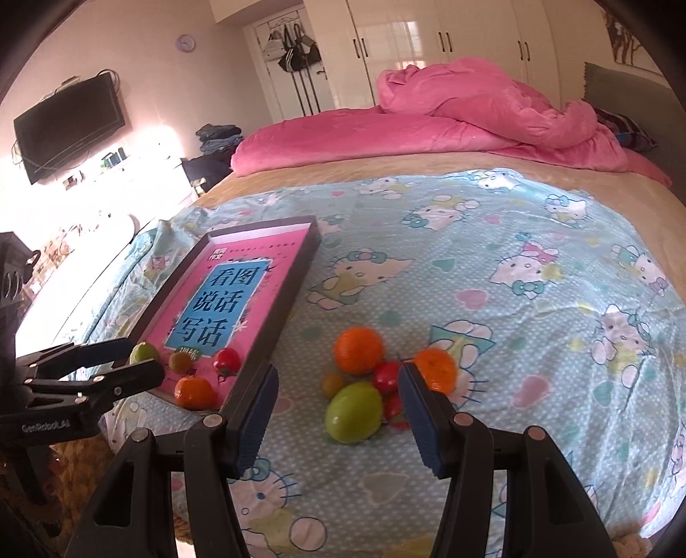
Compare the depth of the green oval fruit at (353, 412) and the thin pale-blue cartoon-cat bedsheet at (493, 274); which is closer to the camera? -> the green oval fruit
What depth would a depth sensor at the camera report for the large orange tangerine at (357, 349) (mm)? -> 211 mm
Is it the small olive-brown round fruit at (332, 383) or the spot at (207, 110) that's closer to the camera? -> the small olive-brown round fruit at (332, 383)
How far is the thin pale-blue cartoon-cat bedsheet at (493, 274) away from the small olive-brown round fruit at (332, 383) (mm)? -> 215 mm
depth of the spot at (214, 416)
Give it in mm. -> 75 mm
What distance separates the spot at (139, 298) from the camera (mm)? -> 399 mm
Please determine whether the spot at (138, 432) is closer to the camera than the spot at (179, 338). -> yep
